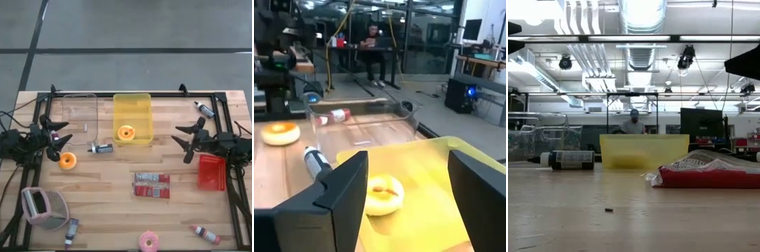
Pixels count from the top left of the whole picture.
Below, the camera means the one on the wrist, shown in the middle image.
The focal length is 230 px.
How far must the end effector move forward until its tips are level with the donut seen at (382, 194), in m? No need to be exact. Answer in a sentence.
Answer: For the fingertips to be even with the donut seen at (382, 194), the arm must advance 0.19 m.
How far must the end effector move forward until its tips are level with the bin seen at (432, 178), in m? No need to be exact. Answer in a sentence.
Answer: For the fingertips to be even with the bin seen at (432, 178), the arm must advance 0.28 m.
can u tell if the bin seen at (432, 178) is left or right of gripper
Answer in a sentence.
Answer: Measured against the claw, the bin seen at (432, 178) lies right.
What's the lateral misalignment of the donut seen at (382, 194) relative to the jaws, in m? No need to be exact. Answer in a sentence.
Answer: The horizontal offset in the image from the tool tip to the donut seen at (382, 194) is 0.03 m to the left.
